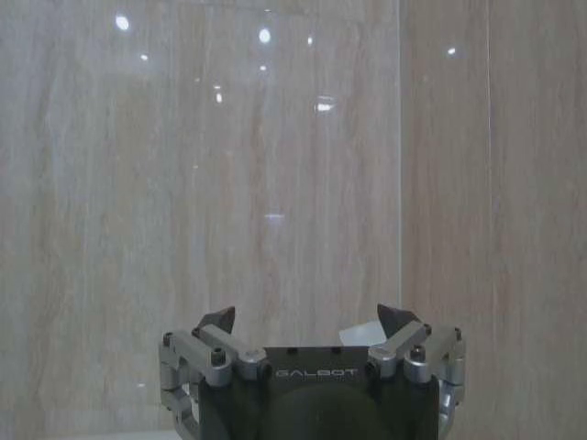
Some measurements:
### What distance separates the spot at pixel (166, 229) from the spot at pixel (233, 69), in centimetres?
27.2 centimetres

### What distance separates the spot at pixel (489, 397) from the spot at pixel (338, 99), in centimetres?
46.2 centimetres

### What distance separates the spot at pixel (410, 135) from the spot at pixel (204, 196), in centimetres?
41.6 centimetres

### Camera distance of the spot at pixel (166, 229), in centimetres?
56.3 centimetres

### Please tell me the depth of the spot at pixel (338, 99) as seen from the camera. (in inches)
24.2 inches

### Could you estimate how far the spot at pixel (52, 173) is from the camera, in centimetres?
54.4 centimetres

